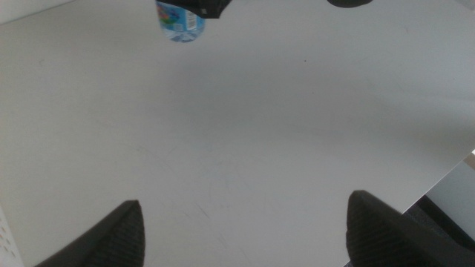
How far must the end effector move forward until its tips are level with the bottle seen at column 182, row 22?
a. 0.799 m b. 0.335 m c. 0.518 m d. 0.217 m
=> b. 0.335 m
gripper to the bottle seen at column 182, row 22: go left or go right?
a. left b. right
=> a. left
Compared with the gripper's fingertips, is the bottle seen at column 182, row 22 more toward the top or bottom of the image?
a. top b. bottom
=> a. top
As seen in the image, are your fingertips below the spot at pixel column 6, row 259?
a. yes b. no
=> b. no
